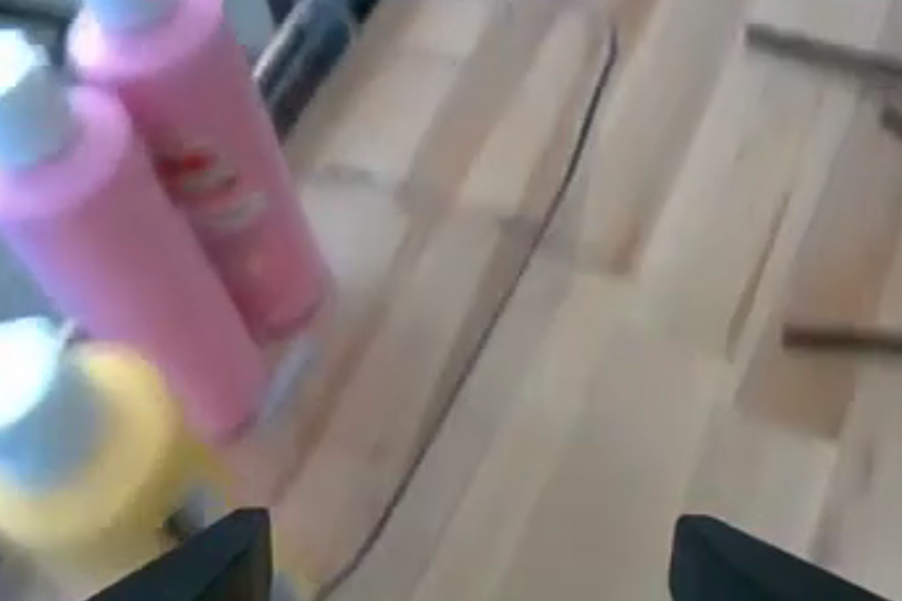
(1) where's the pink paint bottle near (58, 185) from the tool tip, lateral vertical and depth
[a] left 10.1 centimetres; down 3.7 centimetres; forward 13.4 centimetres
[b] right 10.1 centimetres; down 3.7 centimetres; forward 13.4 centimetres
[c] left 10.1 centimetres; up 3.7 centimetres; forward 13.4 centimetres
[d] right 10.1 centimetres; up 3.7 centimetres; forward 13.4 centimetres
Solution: c
